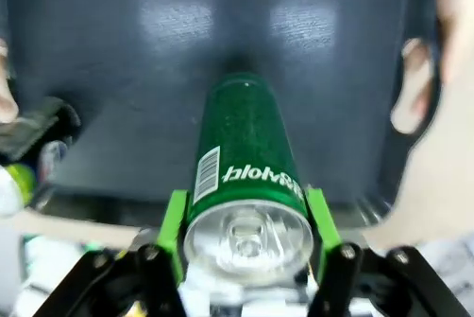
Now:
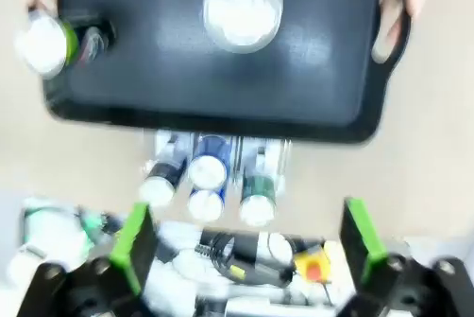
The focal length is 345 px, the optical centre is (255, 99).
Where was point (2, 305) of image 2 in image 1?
out of view
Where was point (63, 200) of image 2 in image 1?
[58, 236]
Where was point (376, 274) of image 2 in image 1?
on the gripper
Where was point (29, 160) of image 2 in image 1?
hidden
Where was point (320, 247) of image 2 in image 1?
hidden
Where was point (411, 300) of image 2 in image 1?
on the gripper
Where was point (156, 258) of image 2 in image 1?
hidden
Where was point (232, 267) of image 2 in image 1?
hidden
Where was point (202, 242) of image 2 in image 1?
hidden
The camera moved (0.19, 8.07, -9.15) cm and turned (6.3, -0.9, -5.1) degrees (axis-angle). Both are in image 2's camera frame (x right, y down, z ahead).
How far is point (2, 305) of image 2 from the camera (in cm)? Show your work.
Same point in image 1: out of view, so can't triangulate
Depth by eye ≈ 46.1 cm
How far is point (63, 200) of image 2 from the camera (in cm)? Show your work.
Same point in image 1: (58, 236)
Lens distortion: too large to triangulate
Depth by eye ≈ 62.6 cm
